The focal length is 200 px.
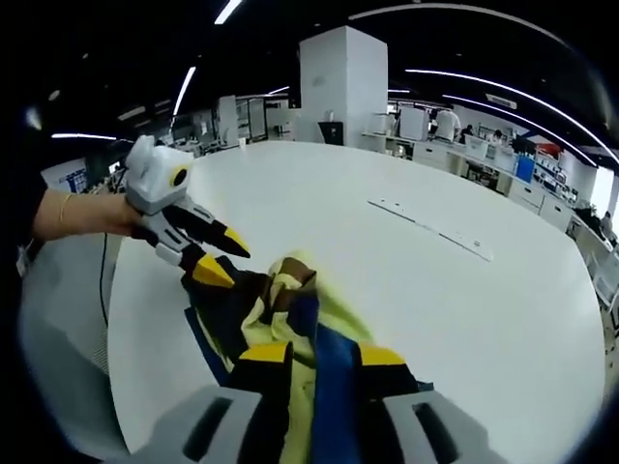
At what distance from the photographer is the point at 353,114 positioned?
89.69 inches

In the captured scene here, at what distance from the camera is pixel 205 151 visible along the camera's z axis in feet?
15.020

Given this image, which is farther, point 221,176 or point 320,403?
point 221,176

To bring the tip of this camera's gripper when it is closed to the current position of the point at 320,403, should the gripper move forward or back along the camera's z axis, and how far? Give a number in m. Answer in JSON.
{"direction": "back", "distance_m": 0.037}

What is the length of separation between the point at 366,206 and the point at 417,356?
1.093 feet

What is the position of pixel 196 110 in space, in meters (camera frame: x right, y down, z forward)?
(-3.472, -3.899, 3.991)

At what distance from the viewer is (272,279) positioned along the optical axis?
18.1cm

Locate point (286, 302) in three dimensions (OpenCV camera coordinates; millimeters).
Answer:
(-28, 45, 166)

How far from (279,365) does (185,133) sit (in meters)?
6.430

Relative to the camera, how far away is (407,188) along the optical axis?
0.538 meters

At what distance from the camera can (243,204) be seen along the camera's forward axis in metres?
0.457

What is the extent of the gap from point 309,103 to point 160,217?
3.211m

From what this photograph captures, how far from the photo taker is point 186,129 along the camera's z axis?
4.085 meters

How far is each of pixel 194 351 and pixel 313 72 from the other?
339.4 cm

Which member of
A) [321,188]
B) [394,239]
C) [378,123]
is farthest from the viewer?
[378,123]

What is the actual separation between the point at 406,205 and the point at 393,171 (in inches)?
12.35

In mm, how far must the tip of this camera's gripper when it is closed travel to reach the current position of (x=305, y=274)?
70

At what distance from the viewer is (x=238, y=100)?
442.9cm

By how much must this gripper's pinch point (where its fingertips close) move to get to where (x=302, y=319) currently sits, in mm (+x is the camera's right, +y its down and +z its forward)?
(-25, 1, 27)

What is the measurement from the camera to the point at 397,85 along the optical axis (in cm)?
417.5

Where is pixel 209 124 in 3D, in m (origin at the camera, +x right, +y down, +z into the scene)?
(-3.168, -3.573, 4.423)

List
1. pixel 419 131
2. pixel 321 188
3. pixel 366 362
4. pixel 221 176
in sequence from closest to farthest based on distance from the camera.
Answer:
1. pixel 366 362
2. pixel 321 188
3. pixel 221 176
4. pixel 419 131

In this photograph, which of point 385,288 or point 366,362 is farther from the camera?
point 385,288

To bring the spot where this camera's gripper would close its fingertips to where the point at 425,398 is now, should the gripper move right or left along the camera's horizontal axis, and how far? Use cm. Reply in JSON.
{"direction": "right", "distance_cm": 2.5}

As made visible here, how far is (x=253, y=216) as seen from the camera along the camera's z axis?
405mm

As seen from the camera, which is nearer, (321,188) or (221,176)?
(321,188)

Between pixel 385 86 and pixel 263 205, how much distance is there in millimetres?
3293
